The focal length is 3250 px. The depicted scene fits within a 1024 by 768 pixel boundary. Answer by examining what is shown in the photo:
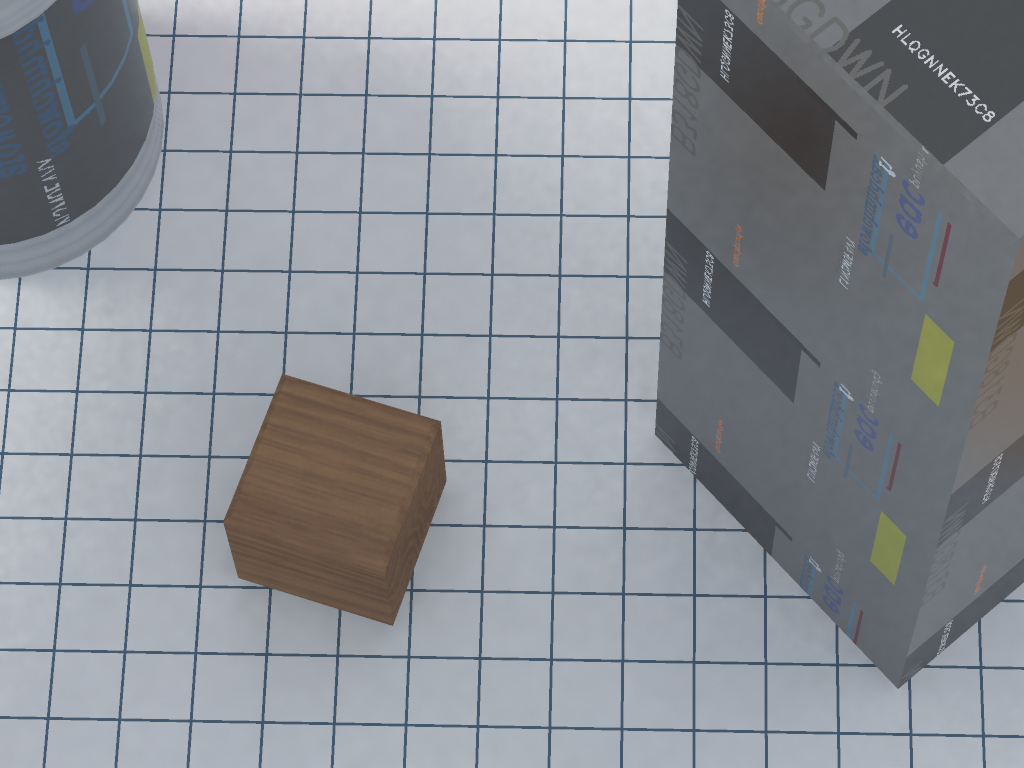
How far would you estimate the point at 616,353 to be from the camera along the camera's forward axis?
64.4 cm

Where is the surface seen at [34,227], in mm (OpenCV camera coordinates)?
(-93, -31, 636)

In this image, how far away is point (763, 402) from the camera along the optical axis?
57.1 centimetres

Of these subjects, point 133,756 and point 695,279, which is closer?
point 695,279

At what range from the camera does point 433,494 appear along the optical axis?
0.62 meters

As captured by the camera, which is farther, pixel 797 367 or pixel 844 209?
pixel 797 367

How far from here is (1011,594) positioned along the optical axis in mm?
621

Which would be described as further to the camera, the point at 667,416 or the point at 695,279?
the point at 667,416

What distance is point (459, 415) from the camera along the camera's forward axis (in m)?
0.64

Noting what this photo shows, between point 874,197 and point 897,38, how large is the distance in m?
0.03

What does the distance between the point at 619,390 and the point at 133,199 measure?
4.17 inches

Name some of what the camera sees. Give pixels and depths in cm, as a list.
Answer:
- cube [336,499]: 59.8 cm

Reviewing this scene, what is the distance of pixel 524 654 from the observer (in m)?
0.62

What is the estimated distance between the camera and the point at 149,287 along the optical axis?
2.138 feet

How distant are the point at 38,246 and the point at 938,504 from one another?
20.3cm

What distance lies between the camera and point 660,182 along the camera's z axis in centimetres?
65.9

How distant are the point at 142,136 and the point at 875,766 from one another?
0.19m

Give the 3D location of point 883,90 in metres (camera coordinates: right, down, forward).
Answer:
(0.052, -0.041, 0.454)
